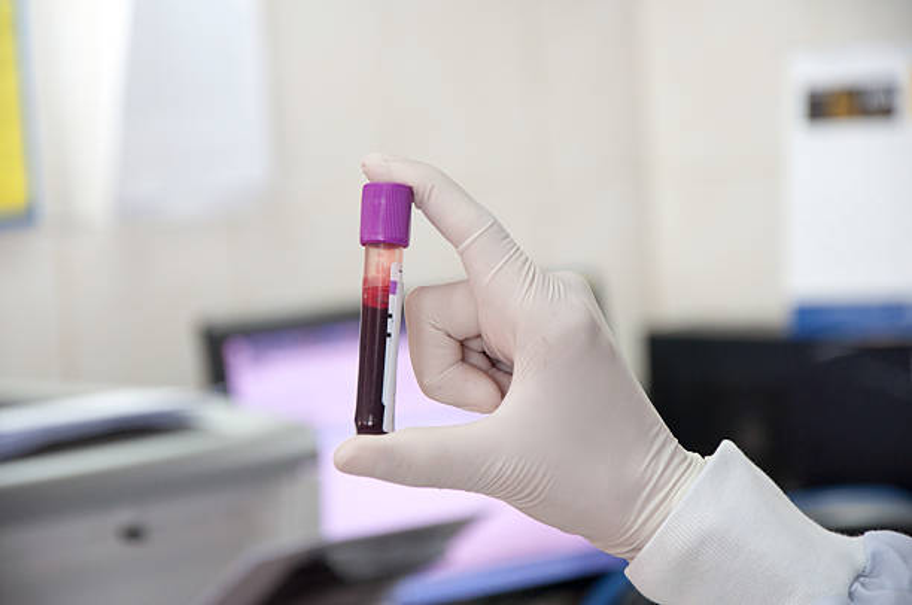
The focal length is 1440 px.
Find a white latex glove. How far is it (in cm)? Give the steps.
Pixel: (523, 389)
Edges: (365, 160), (637, 550)
Size in pixels = √((637 − 365)² + (550 − 160)²) = 475 px
Real size ≈ 15.5 cm
Depth = focal length × real size ÷ size in pixels = 1440 × 15.5 ÷ 475 = 47.0 cm
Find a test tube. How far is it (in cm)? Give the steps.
Pixel: (382, 303)
Edges: (373, 434), (388, 184)
Size in pixels = √((388 − 373)² + (434 − 184)²) = 250 px
Real size ≈ 8.0 cm
Depth = focal length × real size ÷ size in pixels = 1440 × 8.0 ÷ 250 = 46.1 cm
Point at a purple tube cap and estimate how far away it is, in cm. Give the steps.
Pixel: (386, 213)
Edges: (383, 243), (388, 184)
Size in pixels = √((388 − 383)² + (243 − 184)²) = 59 px
Real size ≈ 1.9 cm
Depth = focal length × real size ÷ size in pixels = 1440 × 1.9 ÷ 59 = 46.4 cm
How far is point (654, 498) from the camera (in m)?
0.486
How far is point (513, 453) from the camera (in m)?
0.464
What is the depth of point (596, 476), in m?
0.477
